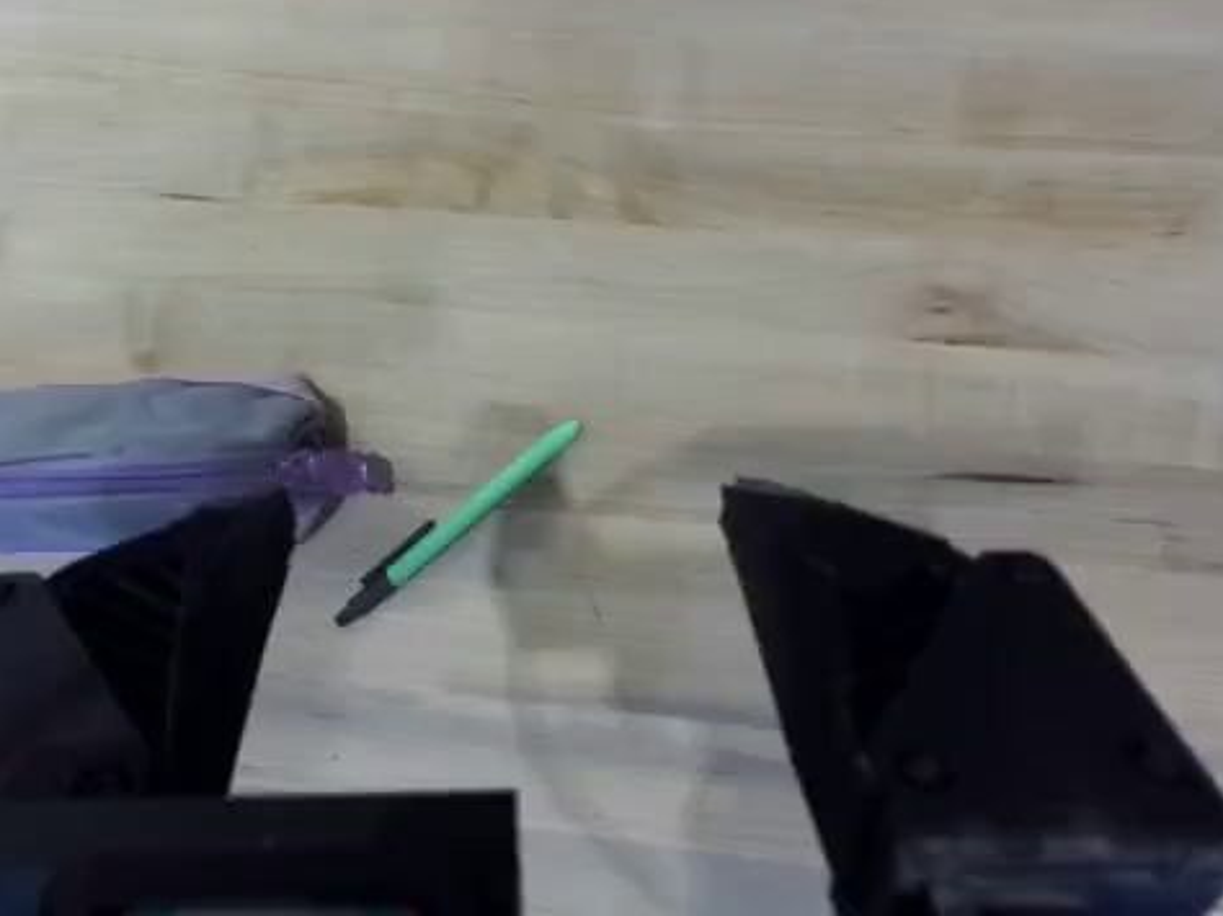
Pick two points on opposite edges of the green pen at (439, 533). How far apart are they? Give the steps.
True span: about 14.6 cm
Edges: (335, 622), (574, 420)
Span in the image = sqrt((574 - 335)^2 + (622 - 420)^2) = 313 px
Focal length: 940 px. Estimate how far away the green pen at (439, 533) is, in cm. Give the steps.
Distance = focal length * true span / span in the image = 940 * 14.6 / 313 = 43.8 cm
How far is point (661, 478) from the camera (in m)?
0.433
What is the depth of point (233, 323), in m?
0.464
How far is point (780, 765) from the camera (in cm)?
41.9
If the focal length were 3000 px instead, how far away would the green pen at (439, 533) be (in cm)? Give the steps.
Distance = focal length * true span / span in the image = 3000 * 14.6 / 313 = 139.9 cm
